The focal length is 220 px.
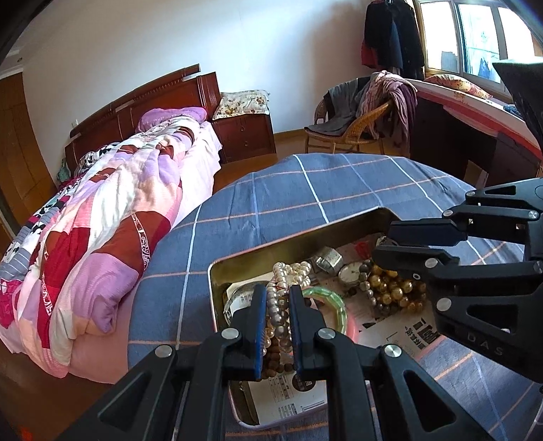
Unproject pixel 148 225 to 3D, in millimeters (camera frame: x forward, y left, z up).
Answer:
(492, 313, -8)

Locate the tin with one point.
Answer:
(301, 236)

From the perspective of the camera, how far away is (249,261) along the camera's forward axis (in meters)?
0.21

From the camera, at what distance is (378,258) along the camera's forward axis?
0.13m

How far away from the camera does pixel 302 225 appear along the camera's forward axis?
28.4 centimetres

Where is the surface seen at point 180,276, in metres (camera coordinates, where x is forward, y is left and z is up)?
(0.239, 0.110, -0.065)

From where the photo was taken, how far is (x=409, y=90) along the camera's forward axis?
82.3 centimetres

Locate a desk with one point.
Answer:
(461, 133)

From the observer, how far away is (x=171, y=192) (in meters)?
0.66

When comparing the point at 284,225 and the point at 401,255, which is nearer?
the point at 401,255

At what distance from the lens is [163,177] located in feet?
2.25

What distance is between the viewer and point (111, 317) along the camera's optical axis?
1.081ft

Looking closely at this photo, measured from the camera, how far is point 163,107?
173.1 centimetres

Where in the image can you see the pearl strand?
(291, 274)

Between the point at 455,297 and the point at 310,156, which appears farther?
the point at 310,156

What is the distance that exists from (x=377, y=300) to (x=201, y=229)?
23.9 centimetres

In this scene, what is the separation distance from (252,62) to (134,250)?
2176 mm

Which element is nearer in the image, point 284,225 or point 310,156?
point 284,225

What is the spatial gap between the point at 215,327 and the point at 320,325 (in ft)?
0.30

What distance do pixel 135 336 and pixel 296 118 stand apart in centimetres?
247.5
